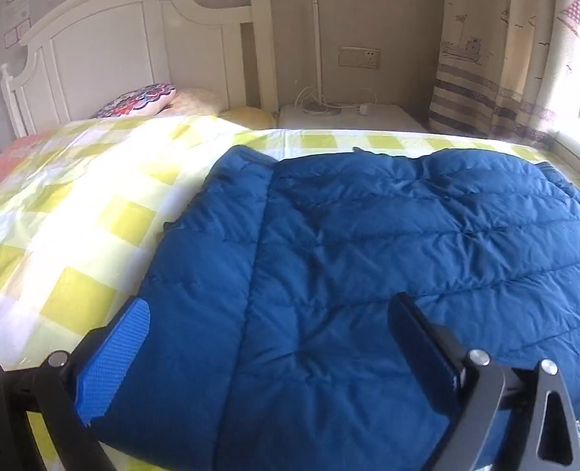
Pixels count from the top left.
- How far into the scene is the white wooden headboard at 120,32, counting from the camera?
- Somewhere near 839 millimetres.
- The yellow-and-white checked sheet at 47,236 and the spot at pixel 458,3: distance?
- The distance is about 1195 millimetres.
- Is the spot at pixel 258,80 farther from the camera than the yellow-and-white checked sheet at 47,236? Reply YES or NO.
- YES
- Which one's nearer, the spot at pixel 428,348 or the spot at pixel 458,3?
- It's the spot at pixel 428,348.
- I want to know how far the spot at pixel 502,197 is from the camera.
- I'd estimate 216 millimetres.
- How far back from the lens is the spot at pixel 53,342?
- It's about 165 millimetres away.
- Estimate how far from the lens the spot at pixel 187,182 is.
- Looks like 364 millimetres.
